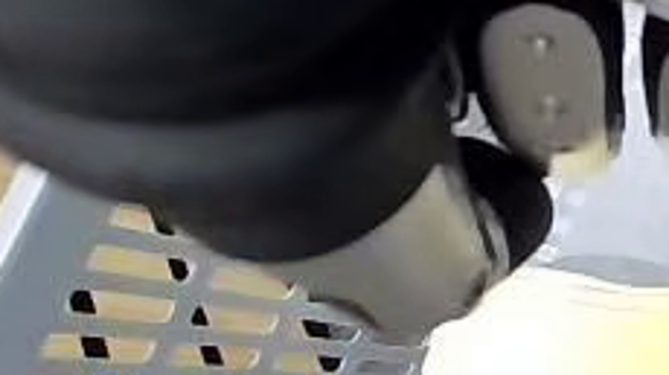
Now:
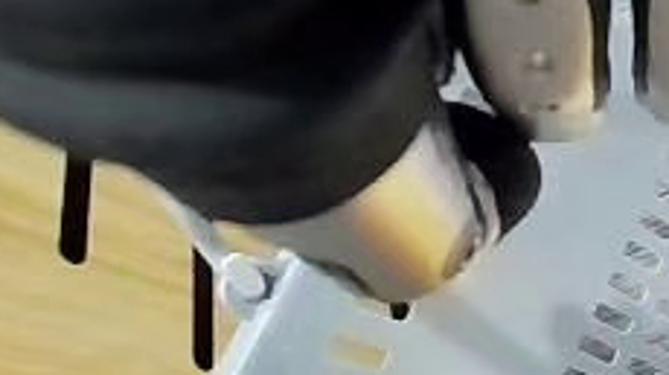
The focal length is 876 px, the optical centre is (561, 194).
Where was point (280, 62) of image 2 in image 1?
on the gripper
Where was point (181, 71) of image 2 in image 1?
on the gripper
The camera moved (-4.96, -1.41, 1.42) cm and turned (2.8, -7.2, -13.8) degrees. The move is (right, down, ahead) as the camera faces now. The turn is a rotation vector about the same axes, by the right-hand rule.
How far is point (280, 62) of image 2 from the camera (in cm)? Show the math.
Same point in image 1: it moves with the camera, so can't triangulate
Depth by eye ≈ 6.2 cm
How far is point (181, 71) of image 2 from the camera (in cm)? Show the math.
Same point in image 1: it moves with the camera, so can't triangulate
Depth by eye ≈ 6.1 cm
